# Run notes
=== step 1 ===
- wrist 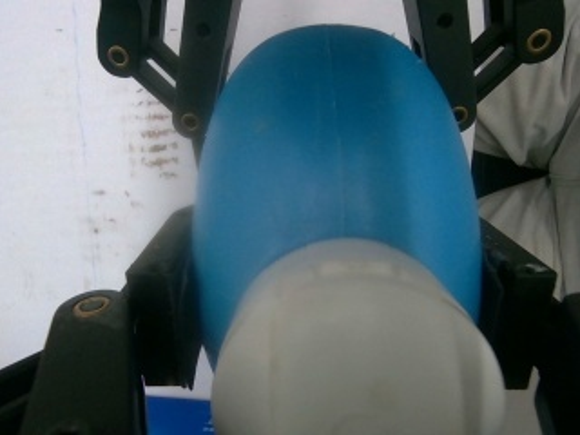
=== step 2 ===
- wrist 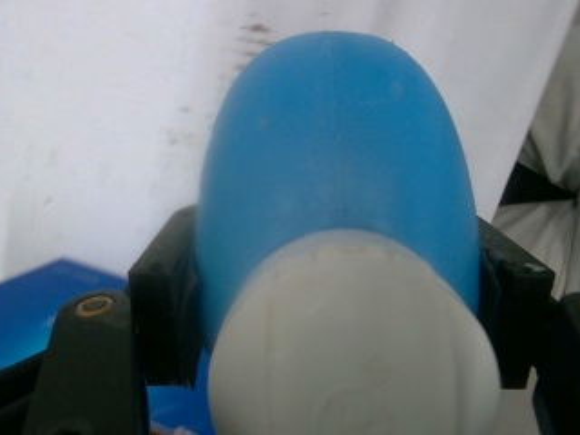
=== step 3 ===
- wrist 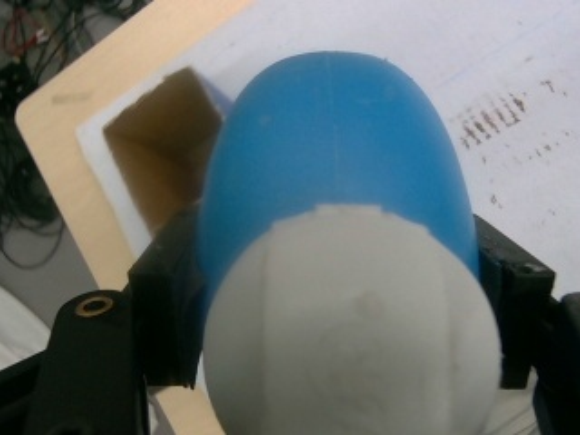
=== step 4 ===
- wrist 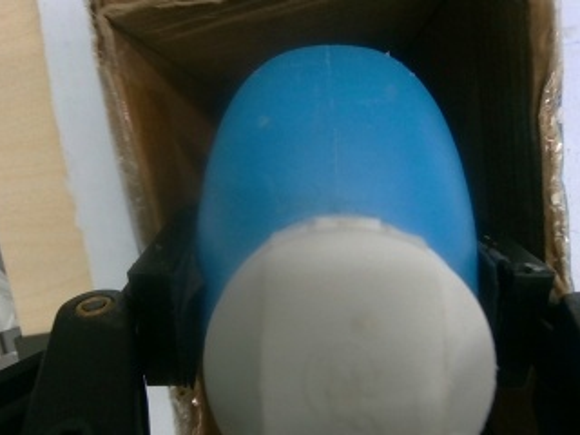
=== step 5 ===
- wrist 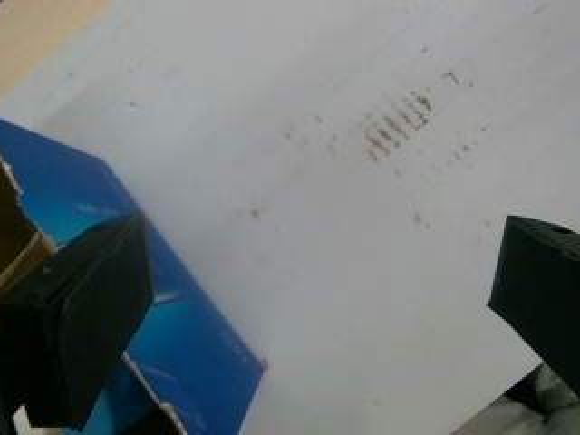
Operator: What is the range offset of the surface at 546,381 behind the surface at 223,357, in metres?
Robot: The surface at 546,381 sits 0.205 m further back.
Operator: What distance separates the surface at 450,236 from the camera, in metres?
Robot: The surface at 450,236 sits about 0.345 m away.
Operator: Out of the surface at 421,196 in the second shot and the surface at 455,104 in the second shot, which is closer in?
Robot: The surface at 421,196 in the second shot is nearer.
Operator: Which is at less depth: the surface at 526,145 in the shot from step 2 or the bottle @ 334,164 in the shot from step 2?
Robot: Pretty sure it's the bottle @ 334,164 in the shot from step 2.
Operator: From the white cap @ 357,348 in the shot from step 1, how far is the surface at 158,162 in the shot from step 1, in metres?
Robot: 0.286 m
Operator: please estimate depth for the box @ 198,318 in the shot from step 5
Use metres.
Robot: Depth: 0.302 m.
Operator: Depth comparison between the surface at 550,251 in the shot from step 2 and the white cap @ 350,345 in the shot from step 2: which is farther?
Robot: The surface at 550,251 in the shot from step 2 is farther.
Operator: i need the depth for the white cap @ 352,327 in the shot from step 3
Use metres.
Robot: Around 0.055 m.
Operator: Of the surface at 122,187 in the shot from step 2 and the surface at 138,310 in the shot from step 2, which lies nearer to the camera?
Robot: The closer one is the surface at 138,310 in the shot from step 2.
